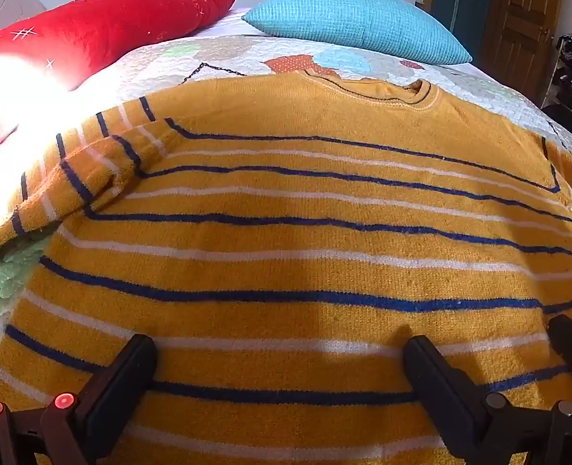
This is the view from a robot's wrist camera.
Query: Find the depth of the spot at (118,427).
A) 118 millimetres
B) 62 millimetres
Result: B)
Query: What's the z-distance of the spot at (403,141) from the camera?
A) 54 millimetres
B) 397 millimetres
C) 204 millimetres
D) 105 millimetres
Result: C)
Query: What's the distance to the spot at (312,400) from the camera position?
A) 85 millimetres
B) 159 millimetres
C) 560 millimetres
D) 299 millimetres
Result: A)
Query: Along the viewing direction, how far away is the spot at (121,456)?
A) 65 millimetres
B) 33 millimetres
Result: A)
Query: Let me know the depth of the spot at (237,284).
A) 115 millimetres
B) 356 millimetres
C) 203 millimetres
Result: A)
